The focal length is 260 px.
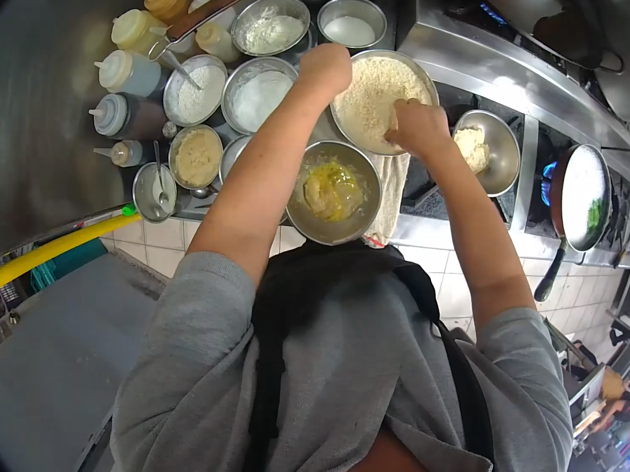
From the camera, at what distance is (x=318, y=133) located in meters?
0.465

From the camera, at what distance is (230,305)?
205 mm

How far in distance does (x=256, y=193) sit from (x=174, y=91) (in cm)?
35.1

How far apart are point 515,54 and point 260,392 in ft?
1.974

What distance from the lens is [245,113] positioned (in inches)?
17.06

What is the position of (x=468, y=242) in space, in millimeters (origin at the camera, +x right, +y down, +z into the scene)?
(203, 9, 307)

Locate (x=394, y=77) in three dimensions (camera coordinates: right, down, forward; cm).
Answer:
(14.6, -30.3, 42.1)

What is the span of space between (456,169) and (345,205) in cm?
22.6

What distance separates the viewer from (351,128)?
1.458 feet

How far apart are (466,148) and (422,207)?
161mm

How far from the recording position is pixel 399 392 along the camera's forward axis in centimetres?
17.5

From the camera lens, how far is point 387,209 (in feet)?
1.699

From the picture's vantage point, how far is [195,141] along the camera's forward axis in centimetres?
45.3

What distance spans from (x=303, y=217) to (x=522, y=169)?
53.6 cm

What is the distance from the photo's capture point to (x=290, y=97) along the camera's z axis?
11.91 inches

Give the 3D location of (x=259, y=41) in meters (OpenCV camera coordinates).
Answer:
(-0.112, -0.364, 0.390)

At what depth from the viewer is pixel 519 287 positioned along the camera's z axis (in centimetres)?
25.8

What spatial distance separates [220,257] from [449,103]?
1.722 ft
